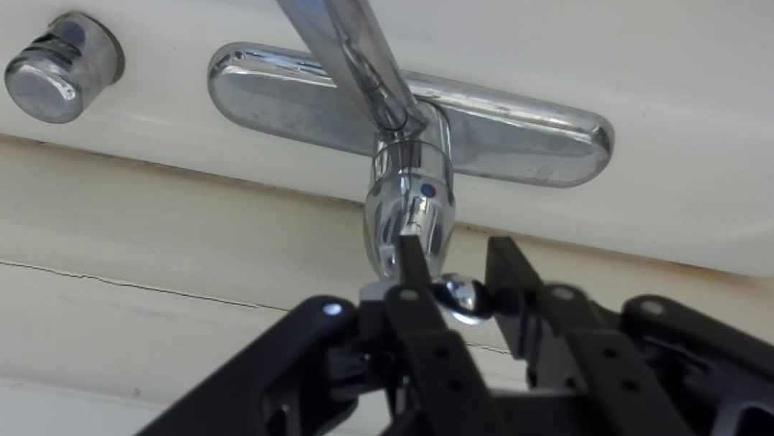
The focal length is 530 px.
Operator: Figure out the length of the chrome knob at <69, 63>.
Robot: Somewhere around 6.7 centimetres.
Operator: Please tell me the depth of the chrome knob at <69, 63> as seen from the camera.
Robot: Maybe 29.0 centimetres.
